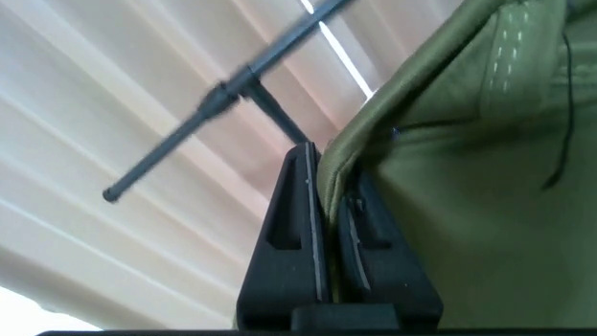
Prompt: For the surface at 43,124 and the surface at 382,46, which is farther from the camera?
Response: the surface at 43,124

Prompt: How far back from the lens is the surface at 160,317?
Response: 1220 millimeters

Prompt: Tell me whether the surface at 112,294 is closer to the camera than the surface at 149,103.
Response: no

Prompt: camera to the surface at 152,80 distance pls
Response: 627 millimeters

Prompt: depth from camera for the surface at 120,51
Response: 591 millimeters

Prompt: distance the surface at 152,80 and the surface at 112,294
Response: 887 millimeters

